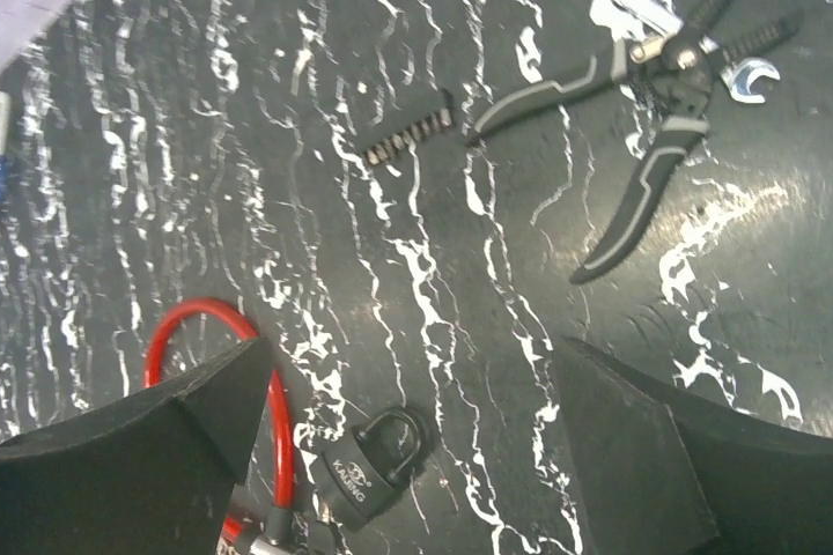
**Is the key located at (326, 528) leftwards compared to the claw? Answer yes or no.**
yes

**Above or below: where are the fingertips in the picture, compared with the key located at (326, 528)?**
above

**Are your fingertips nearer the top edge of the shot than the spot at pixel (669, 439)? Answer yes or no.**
yes

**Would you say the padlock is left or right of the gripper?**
left

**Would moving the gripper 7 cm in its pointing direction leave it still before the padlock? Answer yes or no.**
no

